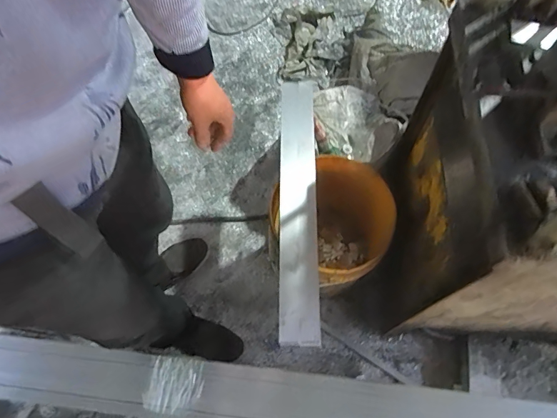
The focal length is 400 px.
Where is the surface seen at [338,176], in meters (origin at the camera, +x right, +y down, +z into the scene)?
(0.156, -0.082, 1.025)

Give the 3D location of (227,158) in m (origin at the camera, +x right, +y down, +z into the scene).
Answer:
(-0.169, -0.167, 1.357)

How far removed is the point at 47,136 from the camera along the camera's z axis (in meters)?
0.302

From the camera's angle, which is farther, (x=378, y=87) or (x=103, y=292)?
(x=378, y=87)

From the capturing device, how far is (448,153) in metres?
0.723

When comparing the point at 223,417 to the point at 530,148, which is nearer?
the point at 530,148

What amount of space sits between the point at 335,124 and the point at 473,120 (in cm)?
57.5

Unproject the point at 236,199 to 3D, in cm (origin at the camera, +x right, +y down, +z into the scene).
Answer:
(-13.4, -3.0, 131.5)

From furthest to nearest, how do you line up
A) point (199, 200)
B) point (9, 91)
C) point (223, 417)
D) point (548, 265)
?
point (199, 200)
point (223, 417)
point (548, 265)
point (9, 91)

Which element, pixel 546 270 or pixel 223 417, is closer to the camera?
pixel 546 270

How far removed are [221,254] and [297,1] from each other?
1094mm

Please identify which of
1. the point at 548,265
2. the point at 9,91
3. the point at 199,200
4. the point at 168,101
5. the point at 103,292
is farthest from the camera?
the point at 168,101

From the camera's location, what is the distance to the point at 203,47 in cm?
54.2

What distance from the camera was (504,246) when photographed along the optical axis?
491 mm

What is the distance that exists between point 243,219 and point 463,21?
32.61 inches

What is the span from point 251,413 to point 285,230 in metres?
0.393

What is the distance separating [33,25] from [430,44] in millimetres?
1359

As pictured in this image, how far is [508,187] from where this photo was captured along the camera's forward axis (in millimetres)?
511

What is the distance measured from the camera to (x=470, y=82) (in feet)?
1.966

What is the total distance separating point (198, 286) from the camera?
118.8cm

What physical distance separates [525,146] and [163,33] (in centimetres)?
50.0

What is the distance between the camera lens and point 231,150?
4.500 feet

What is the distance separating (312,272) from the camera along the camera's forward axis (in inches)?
31.37
